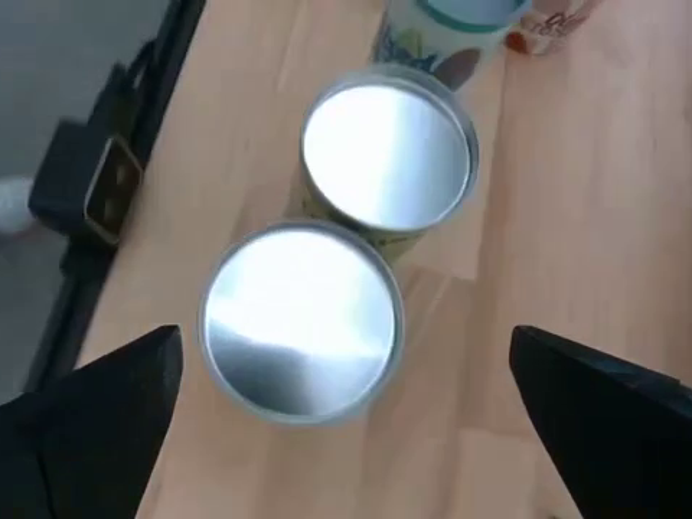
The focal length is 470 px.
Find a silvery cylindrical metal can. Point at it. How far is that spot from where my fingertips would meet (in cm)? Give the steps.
Where the fingertips would meet: pixel (355, 343), depth ~ 10.9 cm
Silvery cylindrical metal can: pixel (388, 136), depth ~ 17.1 cm
Ahead = object depth - fingertip depth = 17.1 - 10.9 = 6.2 cm
Right of the fingertips ~ 1.8 cm
Down from the fingertips ~ -6.5 cm
Distance = sqrt(ahead**2 + right**2 + down**2) = sqrt(6.2**2 + 1.8**2 + (-6.5)**2) = 9.2 cm
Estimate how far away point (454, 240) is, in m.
0.269
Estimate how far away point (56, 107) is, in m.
1.112
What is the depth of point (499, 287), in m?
0.265
